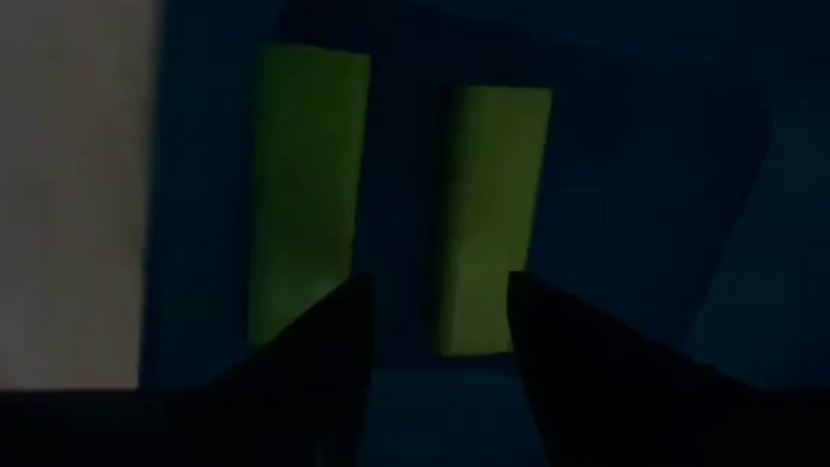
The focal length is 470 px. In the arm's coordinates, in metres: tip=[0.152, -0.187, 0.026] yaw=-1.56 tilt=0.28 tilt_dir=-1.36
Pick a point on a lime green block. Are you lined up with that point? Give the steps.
Lime green block: at (311, 94)
Going straight down, the gripper lands at: (405, 250)
Error right in the image ≈ -0.027 m
Error up in the image ≈ 0.045 m
Image right, in the arm's axes = (cos(yaw), sin(yaw)) = (cos(-1.56), sin(-1.56)) = (0.011, -1.000)
Image up, in the arm's axes = (-sin(yaw), cos(yaw)) = (1.000, 0.011)
Move = error right × image right + error up × image up = -0.027 × (0.011, -1.000) + 0.045 × (1.000, 0.011) = (0.045, 0.027) m
Target = tip + move = (0.152, -0.187) + (0.045, 0.027) = (0.197, -0.160) m
Length of the move = √(0.045² + 0.027²) = 0.052 m
Lined up (within 0.02 m)? 0.052 ≥ 0.02, so no
